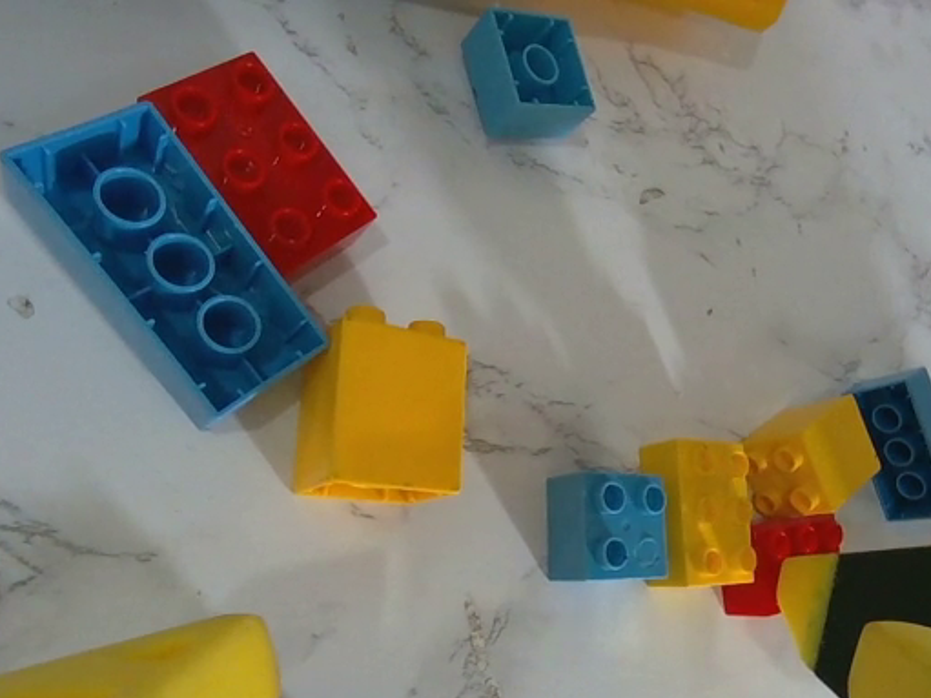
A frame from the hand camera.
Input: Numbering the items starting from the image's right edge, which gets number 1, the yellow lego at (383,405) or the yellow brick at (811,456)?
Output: The yellow brick.
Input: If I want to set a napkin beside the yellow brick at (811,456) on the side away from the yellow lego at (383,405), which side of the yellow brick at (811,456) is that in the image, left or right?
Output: Right.
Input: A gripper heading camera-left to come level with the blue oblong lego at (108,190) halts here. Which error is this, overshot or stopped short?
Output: Stopped short.
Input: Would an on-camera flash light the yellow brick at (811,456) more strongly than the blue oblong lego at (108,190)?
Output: No.
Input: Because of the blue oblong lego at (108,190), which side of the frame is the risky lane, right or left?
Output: Left.
